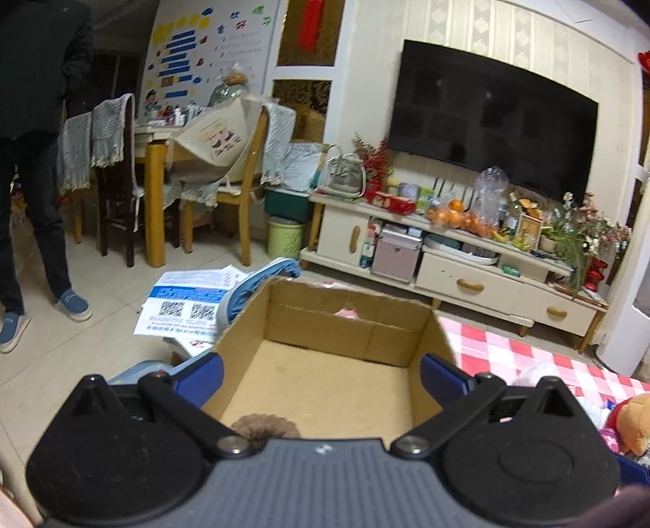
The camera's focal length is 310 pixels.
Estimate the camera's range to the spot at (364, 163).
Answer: Roughly 143.3 centimetres.
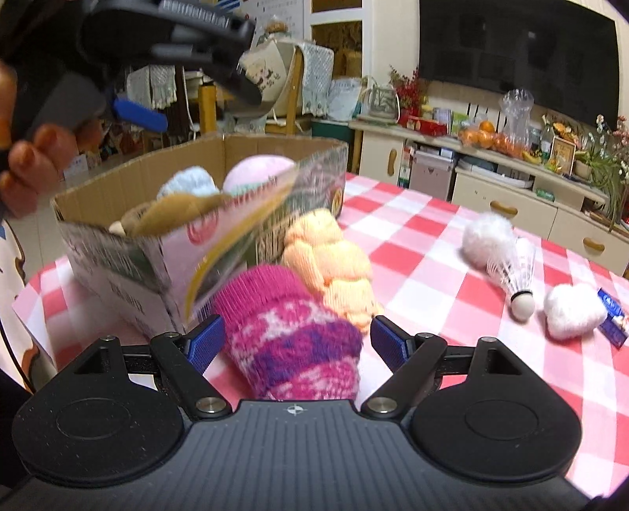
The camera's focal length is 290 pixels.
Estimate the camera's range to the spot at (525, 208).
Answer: Roughly 95.1 centimetres.
